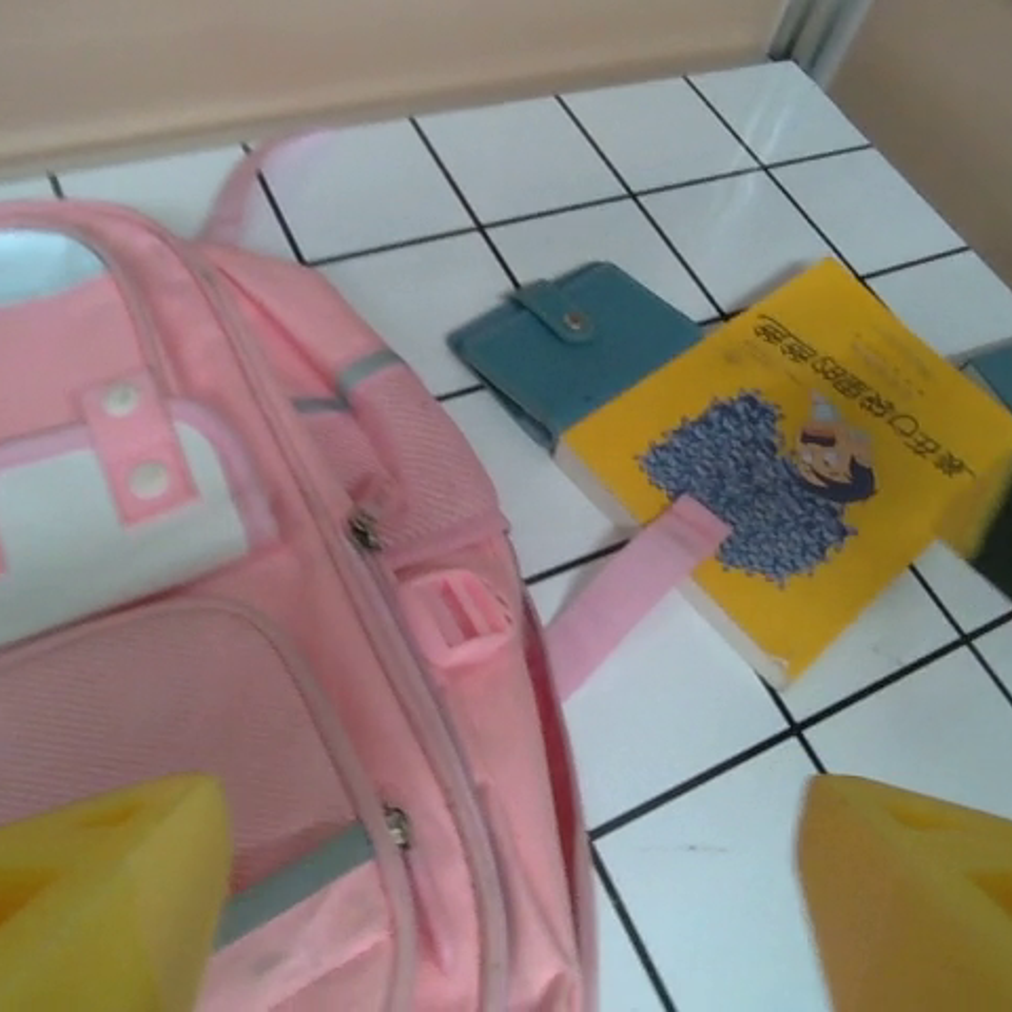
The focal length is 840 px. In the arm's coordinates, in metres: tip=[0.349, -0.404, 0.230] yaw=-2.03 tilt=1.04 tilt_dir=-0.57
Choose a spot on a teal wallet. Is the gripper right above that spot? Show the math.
Teal wallet: pixel (572, 338)
Spot straight below the gripper: (405, 938)
Offset right in the image: about 0.067 m
Offset up in the image: about 0.262 m
Image right, in the arm's axes = (cos(yaw), sin(yaw)) = (cos(-2.03), sin(-2.03)) = (-0.443, -0.896)
Image up, in the arm's axes = (-sin(yaw), cos(yaw)) = (0.896, -0.443)
Move = offset right * image right + offset up * image up = 0.067 * (-0.443, -0.896) + 0.262 * (0.896, -0.443) = (0.205, -0.176) m
Goal = tip + move = (0.349, -0.404) + (0.205, -0.176) = (0.554, -0.580) m
Length of the move = sqrt(0.205^2 + (-0.176)^2) = 0.270 m
Lined up (within 0.02 m)? 0.270 >= 0.02, so no
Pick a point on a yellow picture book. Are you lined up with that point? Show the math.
Yellow picture book: pixel (829, 437)
Spot straight below the gripper: (405, 938)
Offset right in the image: about 0.193 m
Offset up in the image: about 0.224 m
Image right, in the arm's axes = (cos(yaw), sin(yaw)) = (cos(-2.03), sin(-2.03)) = (-0.443, -0.896)
Image up, in the arm's axes = (-sin(yaw), cos(yaw)) = (0.896, -0.443)
Move = offset right * image right + offset up * image up = 0.193 * (-0.443, -0.896) + 0.224 * (0.896, -0.443) = (0.115, -0.272) m
Goal = tip + move = (0.349, -0.404) + (0.115, -0.272) = (0.464, -0.676) m
Length of the move = sqrt(0.115^2 + (-0.272)^2) = 0.295 m
Lined up (within 0.02 m)? 0.295 >= 0.02, so no
